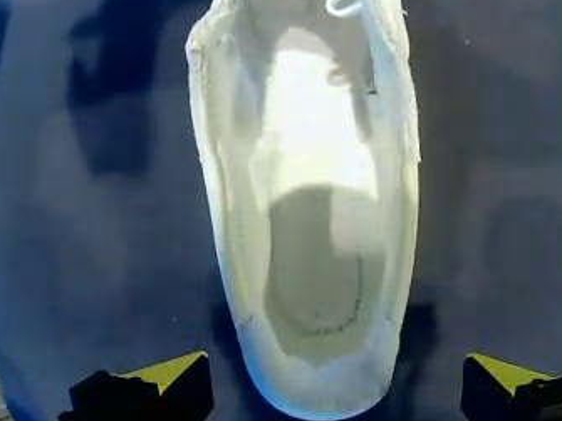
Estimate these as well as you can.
Input: Given the point at (x=41, y=178) and the point at (x=467, y=51), return the one farther from the camera.
Output: The point at (x=41, y=178) is farther.
Input: Give an estimate of the distance between the point at (x=467, y=51) and the point at (x=171, y=208). Give it in centimetres.
Output: roughly 21.7 centimeters
Input: How much distance separates the camera from the point at (x=86, y=138) in centimetres?
Output: That's 22.5 centimeters.
Input: Can you tell how far the point at (x=61, y=104) is from the camera in centimetres?
Output: It's 22.9 centimeters away.
Input: The point at (x=482, y=393) — depth in centimetres?
Output: About 8.0 centimeters from the camera.
